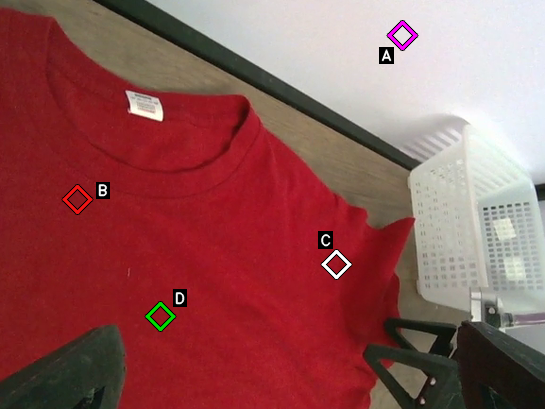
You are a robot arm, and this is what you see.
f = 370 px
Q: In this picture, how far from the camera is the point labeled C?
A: 39.9 centimetres
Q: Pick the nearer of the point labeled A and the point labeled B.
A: the point labeled B
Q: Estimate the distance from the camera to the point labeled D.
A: 25.8 centimetres
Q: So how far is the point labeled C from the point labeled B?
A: 26.1 centimetres
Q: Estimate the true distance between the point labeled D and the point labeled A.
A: 33.1 centimetres
